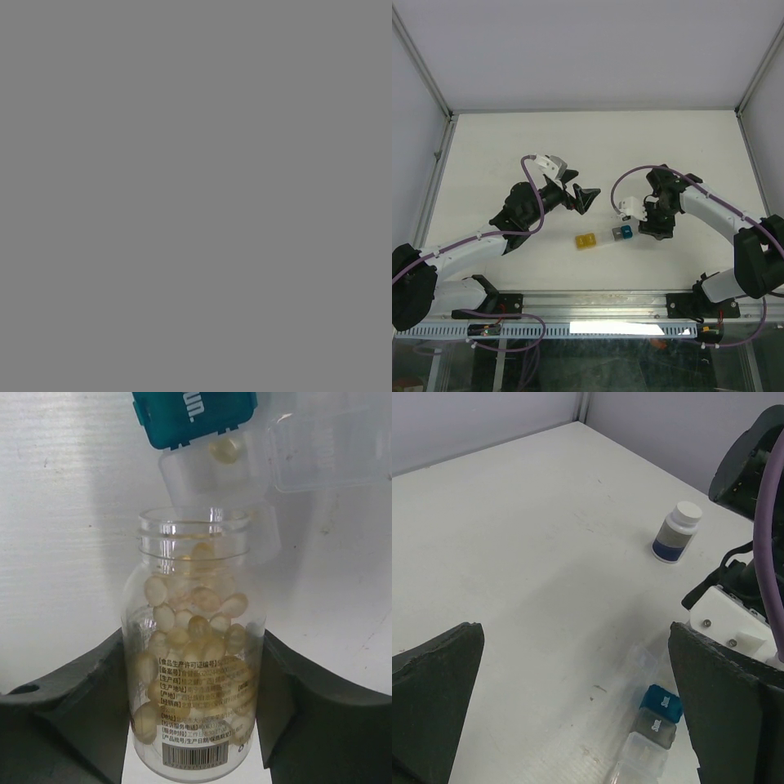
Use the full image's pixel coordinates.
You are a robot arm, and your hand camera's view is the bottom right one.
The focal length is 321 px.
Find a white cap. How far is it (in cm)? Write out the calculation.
Pixel: (688, 512)
Edge pixels: (674, 507), (698, 519)
Span in the image = √((698 − 674)² + (519 − 507)²) = 27 px
Real span ≈ 3.7 cm
Distance = focal length × real span / span in the image = 321 × 3.7 / 27 = 44.0 cm
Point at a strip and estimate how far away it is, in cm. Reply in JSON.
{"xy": [659, 705], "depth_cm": 32.5}
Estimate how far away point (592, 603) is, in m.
0.422
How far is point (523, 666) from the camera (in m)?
0.350
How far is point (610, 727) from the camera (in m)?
0.326
